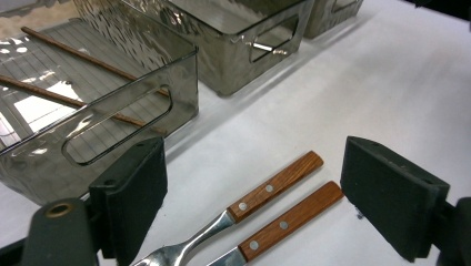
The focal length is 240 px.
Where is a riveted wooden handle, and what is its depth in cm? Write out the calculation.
Position in the image: (244, 207)
Endpoints: (270, 178), (280, 193)
Apparent size = sqrt((280 - 270)^2 + (193 - 178)^2) = 18 px
Real size: about 1.4 cm
Depth = focal length * real size / apparent size = 240 * 1.4 / 18 = 18.7 cm
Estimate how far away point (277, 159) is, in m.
0.22
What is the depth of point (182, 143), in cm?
22.4
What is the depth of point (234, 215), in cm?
17.6
